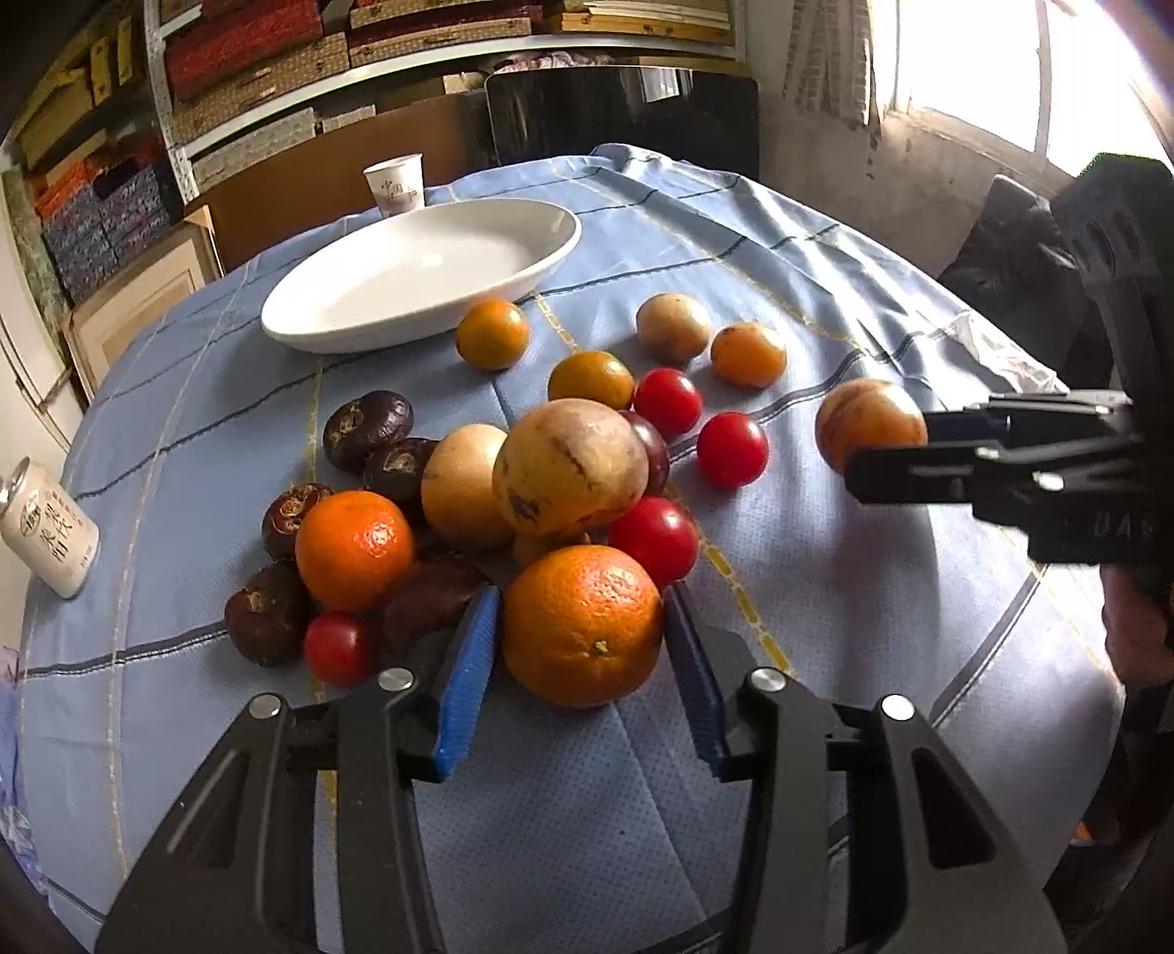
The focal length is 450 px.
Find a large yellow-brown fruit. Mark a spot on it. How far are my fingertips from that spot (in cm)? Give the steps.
Where the fingertips would meet: at (580, 602), depth ≈ 13.1 cm
Large yellow-brown fruit: at (571, 467), depth ≈ 11.3 cm
Ahead = object depth - fingertip depth = 11.3 - 13.1 = -1.8 cm
Right of the fingertips ≈ -0.2 cm
Down from the fingertips ≈ -3.9 cm
Straight-line distance = √(ahead² + right² + down²) = √((-1.8)² + (-0.2)² + (-3.9)²) = 4.3 cm
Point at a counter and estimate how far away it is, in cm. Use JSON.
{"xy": [844, 610], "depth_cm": 13.8}
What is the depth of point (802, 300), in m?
0.274
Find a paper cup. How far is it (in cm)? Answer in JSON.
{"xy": [395, 184], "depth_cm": 40.5}
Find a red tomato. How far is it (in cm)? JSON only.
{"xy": [654, 539], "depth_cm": 13.9}
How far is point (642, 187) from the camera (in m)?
0.442
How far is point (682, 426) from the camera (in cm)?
19.2
